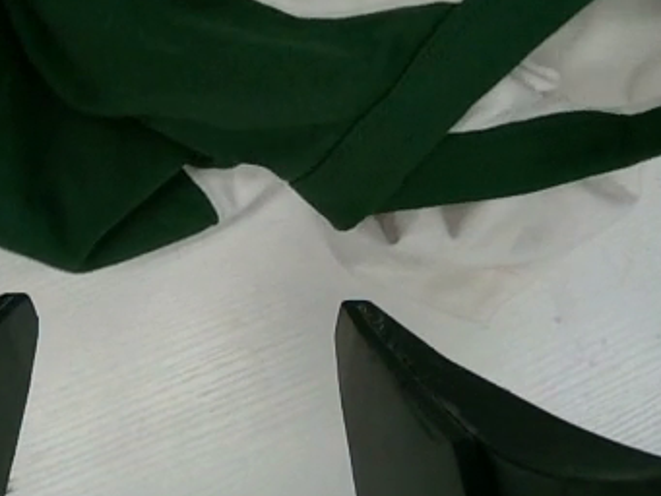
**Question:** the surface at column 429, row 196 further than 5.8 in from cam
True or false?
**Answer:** True

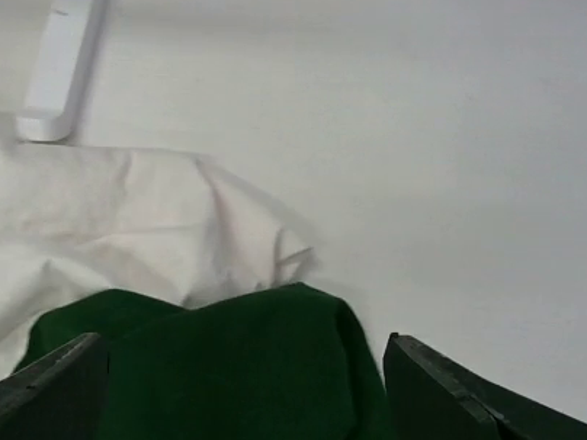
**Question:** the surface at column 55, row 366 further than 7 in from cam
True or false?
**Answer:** False

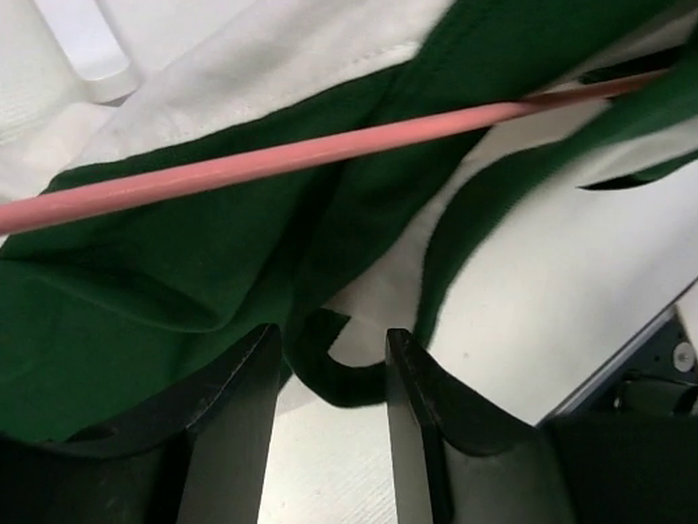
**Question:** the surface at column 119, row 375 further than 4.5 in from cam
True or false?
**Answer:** True

